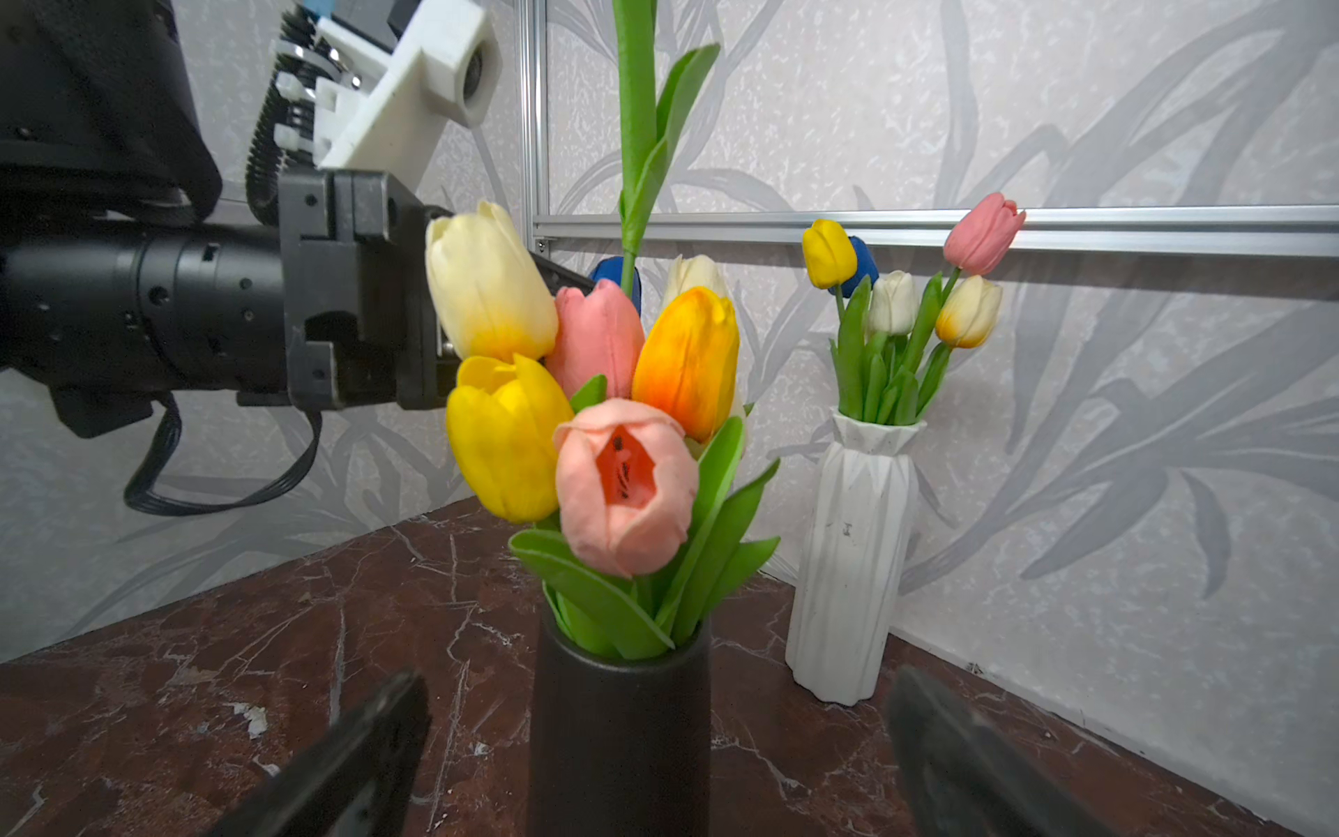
the black vase at [621, 719] distance from viewpoint (cm) = 17
the white vase at [853, 556] estimated length (cm) = 24
the yellow tulip at [509, 408] vs the white vase at [853, 556] nearer camera = yellow tulip
